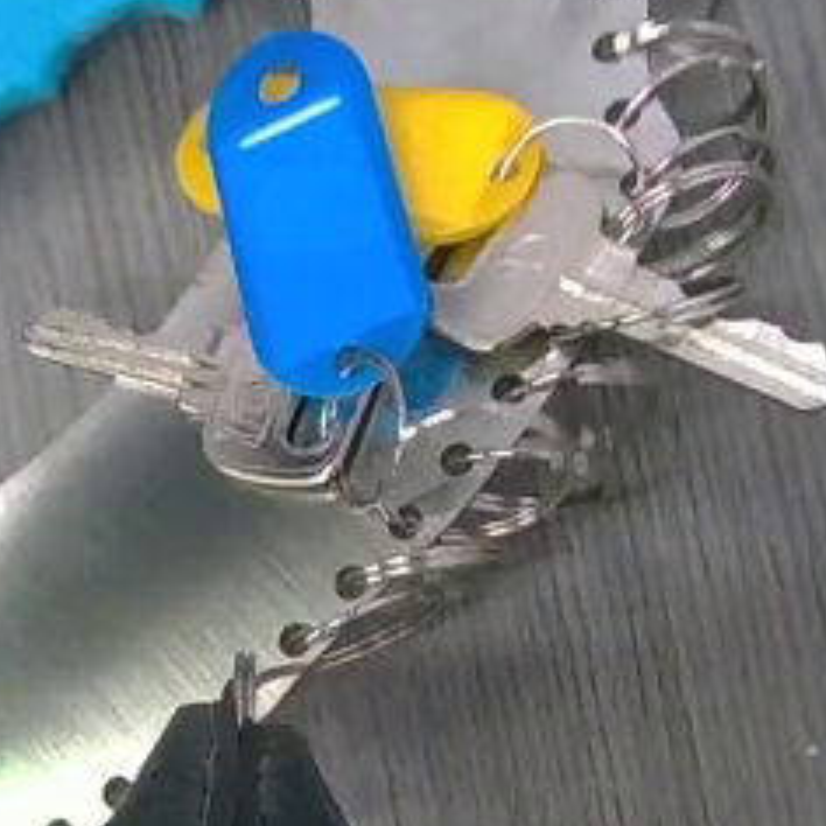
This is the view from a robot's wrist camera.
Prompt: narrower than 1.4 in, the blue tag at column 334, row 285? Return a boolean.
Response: True

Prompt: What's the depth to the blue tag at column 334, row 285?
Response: About 15.7 cm

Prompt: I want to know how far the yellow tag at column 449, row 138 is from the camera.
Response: About 16.4 cm

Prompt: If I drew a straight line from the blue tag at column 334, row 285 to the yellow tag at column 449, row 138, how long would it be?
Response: About 2.5 cm

